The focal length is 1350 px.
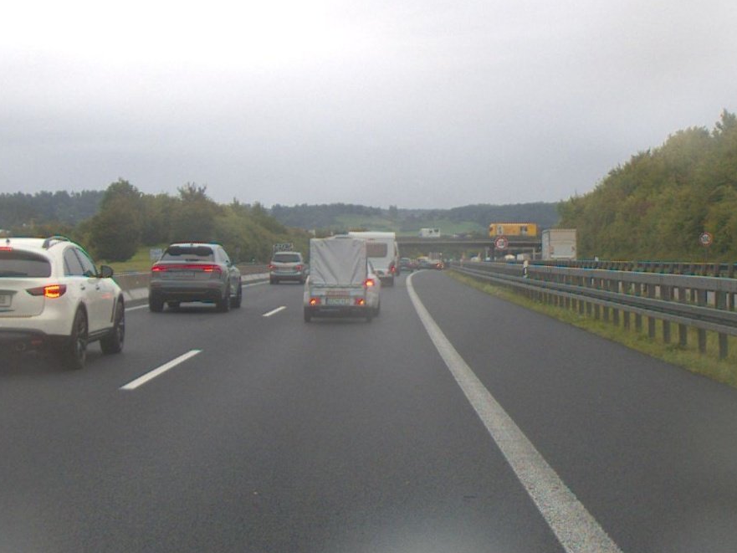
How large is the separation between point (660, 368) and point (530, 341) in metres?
5.72

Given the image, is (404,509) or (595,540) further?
(404,509)

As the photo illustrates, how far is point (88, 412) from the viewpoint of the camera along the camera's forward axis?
512 inches

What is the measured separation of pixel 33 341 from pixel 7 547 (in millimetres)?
9398

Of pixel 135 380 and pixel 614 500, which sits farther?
pixel 135 380

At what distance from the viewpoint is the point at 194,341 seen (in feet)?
76.8

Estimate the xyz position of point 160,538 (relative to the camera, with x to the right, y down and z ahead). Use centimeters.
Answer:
(-112, 134, 733)

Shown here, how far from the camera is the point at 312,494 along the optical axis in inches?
342

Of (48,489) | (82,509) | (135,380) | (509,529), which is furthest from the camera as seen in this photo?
(135,380)

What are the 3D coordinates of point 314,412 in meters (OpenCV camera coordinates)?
(-0.52, 1.26, 13.21)

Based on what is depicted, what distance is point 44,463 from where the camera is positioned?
389 inches

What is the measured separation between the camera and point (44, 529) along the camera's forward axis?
7.62m

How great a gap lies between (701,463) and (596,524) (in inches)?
99.4

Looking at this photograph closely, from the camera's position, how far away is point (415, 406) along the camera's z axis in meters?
13.6

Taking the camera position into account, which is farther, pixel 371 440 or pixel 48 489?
pixel 371 440

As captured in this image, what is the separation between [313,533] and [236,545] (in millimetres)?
495

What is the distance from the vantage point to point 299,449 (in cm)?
1044

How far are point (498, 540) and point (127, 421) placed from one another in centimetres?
594

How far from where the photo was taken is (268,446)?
10.8 m

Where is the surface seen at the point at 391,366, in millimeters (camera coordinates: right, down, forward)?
(312, 1164, 18385)

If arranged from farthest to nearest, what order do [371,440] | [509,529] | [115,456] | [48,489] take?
[371,440]
[115,456]
[48,489]
[509,529]

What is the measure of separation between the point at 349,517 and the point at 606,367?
11055mm

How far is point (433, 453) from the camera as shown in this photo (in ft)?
34.0
